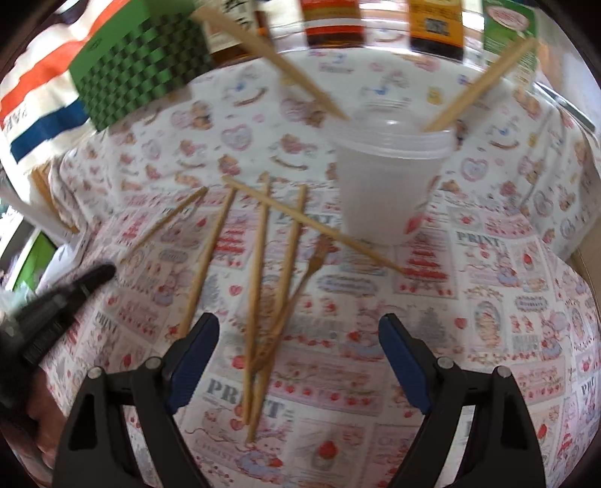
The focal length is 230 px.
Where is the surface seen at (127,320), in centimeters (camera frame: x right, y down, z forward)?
(-16.6, 6.5, 17.0)

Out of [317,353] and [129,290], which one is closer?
[317,353]

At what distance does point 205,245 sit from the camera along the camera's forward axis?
0.705 feet

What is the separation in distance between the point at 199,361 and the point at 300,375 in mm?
69

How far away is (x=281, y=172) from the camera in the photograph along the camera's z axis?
0.829 feet

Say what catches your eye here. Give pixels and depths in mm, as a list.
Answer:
- tablecloth [488,300]: 133 mm
- translucent plastic cup [387,176]: 127 mm
- wooden fork [301,282]: 174 mm

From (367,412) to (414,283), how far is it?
0.324 feet

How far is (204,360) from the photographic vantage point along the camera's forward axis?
3.57 inches

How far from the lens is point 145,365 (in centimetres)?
6.4

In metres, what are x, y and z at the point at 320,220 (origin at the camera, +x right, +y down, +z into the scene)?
(0.021, -0.031, 0.213)

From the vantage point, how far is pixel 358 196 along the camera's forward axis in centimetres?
15.9

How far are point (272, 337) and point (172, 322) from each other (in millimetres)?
89

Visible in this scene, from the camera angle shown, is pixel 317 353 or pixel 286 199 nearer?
pixel 317 353

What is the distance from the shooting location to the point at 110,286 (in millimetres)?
201

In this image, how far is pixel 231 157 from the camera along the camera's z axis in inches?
9.62

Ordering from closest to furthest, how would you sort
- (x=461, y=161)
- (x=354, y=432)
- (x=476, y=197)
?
(x=354, y=432) < (x=461, y=161) < (x=476, y=197)

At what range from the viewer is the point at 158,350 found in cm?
14.9

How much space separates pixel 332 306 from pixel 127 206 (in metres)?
0.380
